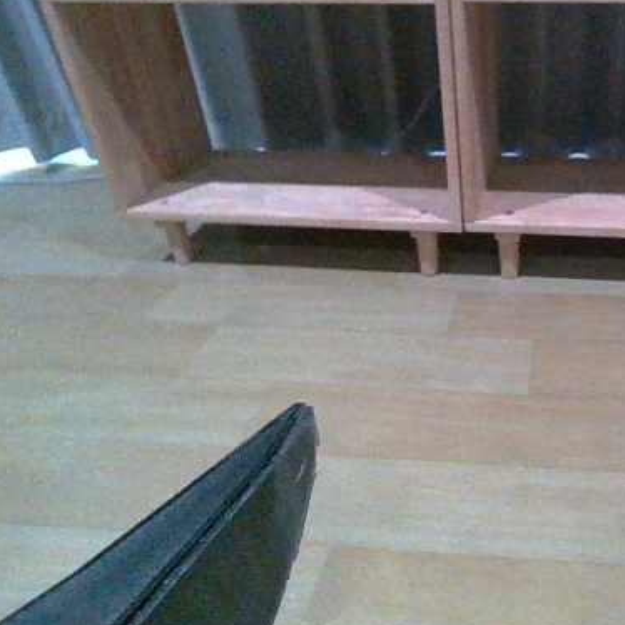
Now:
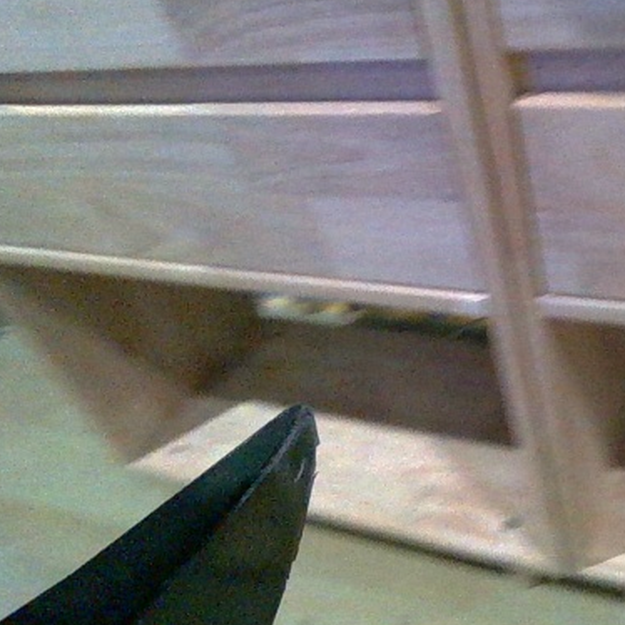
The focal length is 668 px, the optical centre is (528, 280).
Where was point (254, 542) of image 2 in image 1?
on the gripper
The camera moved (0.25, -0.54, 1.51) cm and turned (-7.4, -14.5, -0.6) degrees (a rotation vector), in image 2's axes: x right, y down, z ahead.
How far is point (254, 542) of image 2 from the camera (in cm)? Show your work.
In image 1: it moves with the camera, so can't triangulate
Depth: about 8.2 cm
